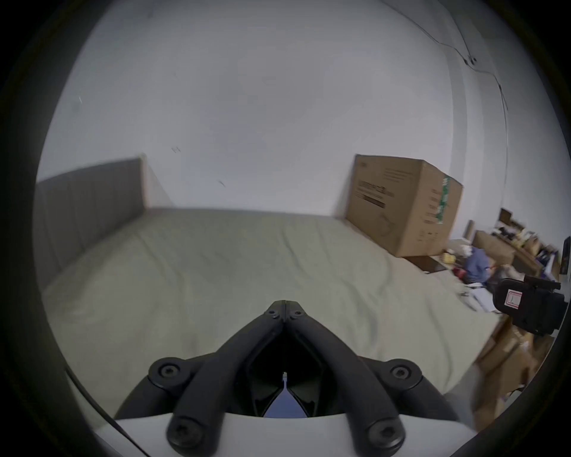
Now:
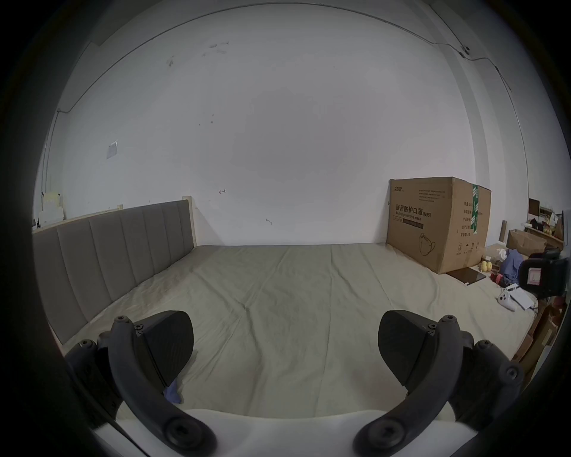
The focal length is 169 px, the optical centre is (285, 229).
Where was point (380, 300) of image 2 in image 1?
[327, 276]
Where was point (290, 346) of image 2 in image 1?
[217, 320]
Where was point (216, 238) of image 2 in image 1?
[168, 200]
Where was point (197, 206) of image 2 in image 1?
[150, 164]
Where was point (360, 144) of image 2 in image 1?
[330, 114]
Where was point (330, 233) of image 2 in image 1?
[286, 201]
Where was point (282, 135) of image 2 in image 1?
[247, 94]
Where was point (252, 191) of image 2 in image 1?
[207, 151]
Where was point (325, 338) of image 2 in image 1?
[257, 313]
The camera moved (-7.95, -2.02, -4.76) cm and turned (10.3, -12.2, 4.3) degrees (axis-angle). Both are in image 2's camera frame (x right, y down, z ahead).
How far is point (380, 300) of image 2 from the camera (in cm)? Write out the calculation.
Same point in image 1: (327, 276)
Lens distortion: too large to triangulate
Depth ≈ 50.6 cm
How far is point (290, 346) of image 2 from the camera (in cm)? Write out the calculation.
Same point in image 1: (217, 320)
Lens distortion: too large to triangulate
Depth ≈ 35.2 cm
